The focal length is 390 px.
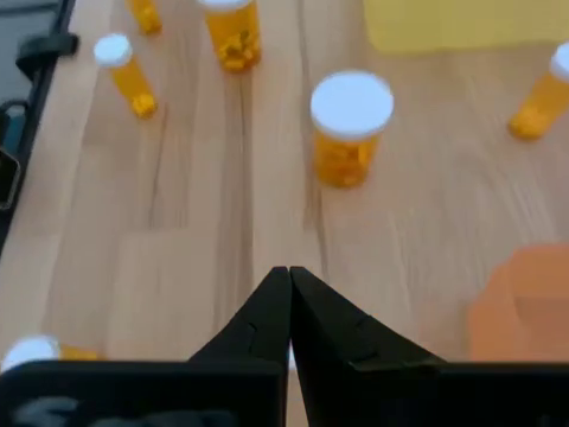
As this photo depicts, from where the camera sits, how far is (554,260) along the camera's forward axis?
18.4 cm

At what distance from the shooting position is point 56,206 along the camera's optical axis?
0.28m

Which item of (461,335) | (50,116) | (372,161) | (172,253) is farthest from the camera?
(50,116)

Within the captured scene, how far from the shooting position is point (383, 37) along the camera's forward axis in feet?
1.02

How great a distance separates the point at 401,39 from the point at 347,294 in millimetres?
208

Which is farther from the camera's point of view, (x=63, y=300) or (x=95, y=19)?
(x=95, y=19)

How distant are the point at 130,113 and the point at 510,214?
288 mm

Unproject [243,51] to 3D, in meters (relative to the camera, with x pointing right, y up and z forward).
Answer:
(-0.033, 0.129, 0.305)

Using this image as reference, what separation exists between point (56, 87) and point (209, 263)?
8.98 inches

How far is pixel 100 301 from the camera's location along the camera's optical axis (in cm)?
24.3

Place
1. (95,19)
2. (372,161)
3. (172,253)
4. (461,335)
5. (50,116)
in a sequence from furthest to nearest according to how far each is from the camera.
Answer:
(95,19) > (50,116) > (372,161) > (172,253) > (461,335)

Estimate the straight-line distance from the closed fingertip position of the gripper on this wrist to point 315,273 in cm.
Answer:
13.8

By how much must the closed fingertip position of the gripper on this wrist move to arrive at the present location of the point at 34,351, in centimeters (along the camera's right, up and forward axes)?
(-11.9, -4.7, 6.2)

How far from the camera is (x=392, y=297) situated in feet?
0.78

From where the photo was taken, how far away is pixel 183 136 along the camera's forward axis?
29.6cm

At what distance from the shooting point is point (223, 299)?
0.789 ft

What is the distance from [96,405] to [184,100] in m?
0.31

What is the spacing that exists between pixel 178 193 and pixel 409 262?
0.16 m

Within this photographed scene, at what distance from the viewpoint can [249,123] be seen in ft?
0.97

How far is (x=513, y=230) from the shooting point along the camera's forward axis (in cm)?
25.1

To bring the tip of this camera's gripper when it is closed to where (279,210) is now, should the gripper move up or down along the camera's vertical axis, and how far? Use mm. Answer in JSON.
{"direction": "up", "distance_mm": 21}

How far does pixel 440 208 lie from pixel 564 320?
0.295ft

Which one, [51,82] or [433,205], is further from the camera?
[51,82]

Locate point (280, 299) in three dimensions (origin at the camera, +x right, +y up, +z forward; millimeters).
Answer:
(-1, -18, 83)

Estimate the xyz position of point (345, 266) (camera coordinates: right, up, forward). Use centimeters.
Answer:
(3.8, -3.3, 24.6)

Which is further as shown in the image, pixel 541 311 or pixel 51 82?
pixel 51 82

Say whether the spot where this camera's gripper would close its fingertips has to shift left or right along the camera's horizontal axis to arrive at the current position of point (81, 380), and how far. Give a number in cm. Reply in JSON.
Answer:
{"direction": "left", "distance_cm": 1.9}
